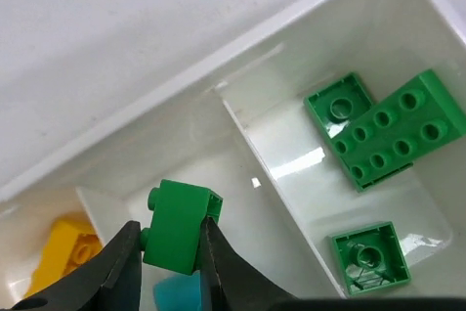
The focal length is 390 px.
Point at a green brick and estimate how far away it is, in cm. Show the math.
Position in the image: (369, 252)
Edge pixels: (362, 229), (378, 288)
Apparent size = √((378 − 362)² + (288 − 229)²) = 61 px
Actual size ≈ 3.2 cm
Distance = focal length × actual size ÷ apparent size = 390 × 3.2 ÷ 61 = 20.5 cm
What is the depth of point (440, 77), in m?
0.160
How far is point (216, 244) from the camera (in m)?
0.113
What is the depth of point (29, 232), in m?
0.227
